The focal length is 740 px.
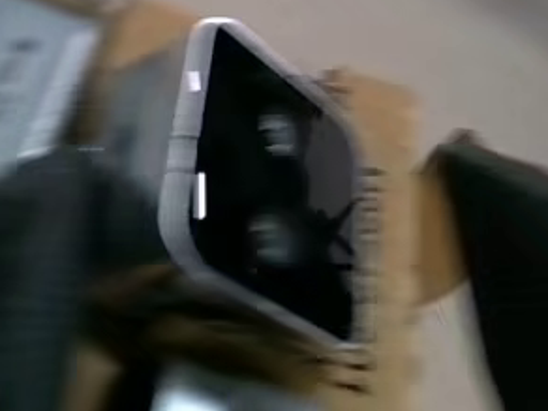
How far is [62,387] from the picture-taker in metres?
0.075

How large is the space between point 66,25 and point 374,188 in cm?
6.0

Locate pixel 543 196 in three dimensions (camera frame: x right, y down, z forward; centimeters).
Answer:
(3.0, -0.1, 8.8)

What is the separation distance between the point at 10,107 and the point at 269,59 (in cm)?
4.2

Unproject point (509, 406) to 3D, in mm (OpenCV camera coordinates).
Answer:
(26, 22, 89)

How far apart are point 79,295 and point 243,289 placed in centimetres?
2.2

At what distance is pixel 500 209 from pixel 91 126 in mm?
61

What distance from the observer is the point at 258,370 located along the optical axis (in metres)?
0.107

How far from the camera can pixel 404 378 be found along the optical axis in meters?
0.120

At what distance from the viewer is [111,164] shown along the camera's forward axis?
108mm

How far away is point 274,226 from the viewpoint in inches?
4.11

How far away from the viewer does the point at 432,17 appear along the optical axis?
22.9 centimetres

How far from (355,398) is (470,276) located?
2.8cm

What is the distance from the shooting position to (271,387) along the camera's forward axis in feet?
0.346

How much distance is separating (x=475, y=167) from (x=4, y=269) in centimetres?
6.0

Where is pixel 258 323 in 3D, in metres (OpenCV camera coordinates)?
(-0.002, 0.015, 0.102)

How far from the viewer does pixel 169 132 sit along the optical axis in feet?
0.331

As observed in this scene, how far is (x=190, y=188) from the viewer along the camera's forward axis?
9.8cm
